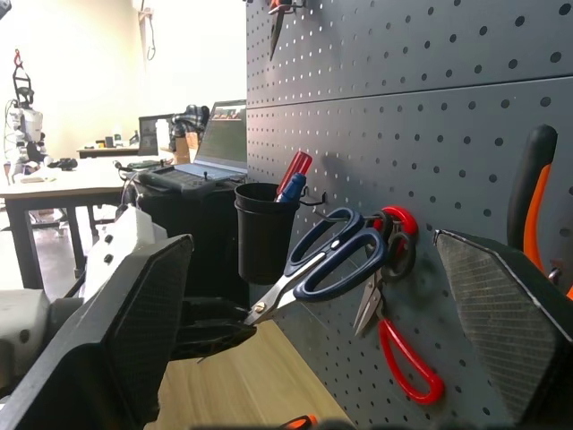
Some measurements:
The point at (378, 81) is at a depth of 327 millimeters.
Relative to the camera, the point at (330, 110) sits at a depth of 410 millimeters.
In this image, the depth of the point at (165, 263) is roughly 86 millimeters.
The distance from the point at (378, 81) to the point at (330, 110) is 89 millimeters.
From where the picture was taken, the point at (274, 355) is about 568 millimeters away.
The range offset of the point at (371, 353) beyond the point at (522, 119) is 166 millimeters.
Judging by eye, the point at (401, 400) is 335 millimeters from the camera.
